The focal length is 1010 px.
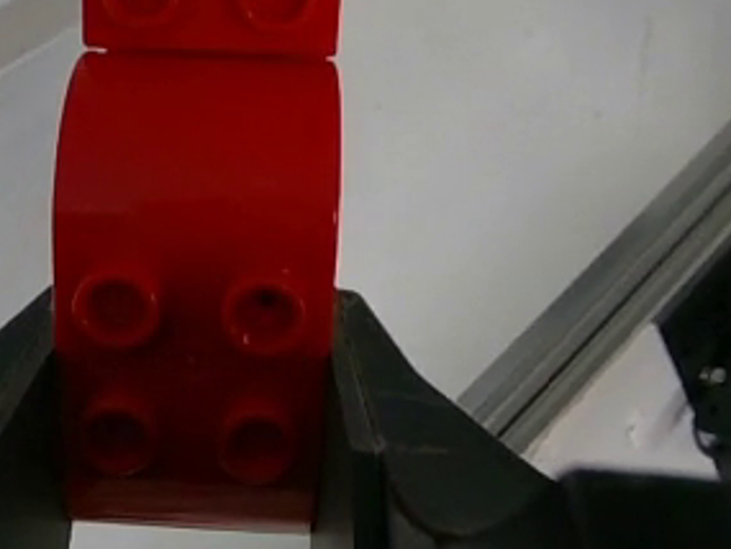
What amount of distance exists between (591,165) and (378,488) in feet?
1.55

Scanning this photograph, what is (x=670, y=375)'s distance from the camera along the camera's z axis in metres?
0.56

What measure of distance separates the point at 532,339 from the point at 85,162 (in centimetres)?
41.9

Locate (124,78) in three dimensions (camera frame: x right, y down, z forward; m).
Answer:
(-0.028, -0.023, 0.114)

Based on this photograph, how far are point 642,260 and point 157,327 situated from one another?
1.565 ft

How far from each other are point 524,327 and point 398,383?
40.7cm

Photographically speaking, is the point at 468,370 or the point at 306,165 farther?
the point at 468,370

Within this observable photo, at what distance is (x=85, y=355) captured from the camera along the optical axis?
4.51 inches

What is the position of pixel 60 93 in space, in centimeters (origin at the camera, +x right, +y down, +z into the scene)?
(-11.2, -6.6, 35.8)

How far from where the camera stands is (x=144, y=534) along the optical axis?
38.9 centimetres

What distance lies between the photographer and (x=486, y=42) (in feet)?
1.59

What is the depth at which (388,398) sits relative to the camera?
10.2 centimetres

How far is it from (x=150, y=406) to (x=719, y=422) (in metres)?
0.52

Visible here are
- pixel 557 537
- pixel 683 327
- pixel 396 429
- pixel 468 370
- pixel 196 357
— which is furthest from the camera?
pixel 683 327

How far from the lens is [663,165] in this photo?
1.856 feet

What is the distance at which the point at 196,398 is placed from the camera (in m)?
0.12

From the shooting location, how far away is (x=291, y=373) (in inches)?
4.61

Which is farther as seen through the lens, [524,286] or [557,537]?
[524,286]

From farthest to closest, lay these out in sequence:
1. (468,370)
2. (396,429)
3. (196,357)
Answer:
1. (468,370)
2. (196,357)
3. (396,429)

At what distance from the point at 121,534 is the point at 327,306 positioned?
29.7cm

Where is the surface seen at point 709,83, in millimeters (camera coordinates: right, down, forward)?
(190, -108, 587)

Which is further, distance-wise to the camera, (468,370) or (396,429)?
(468,370)

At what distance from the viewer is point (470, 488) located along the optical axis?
0.262 feet
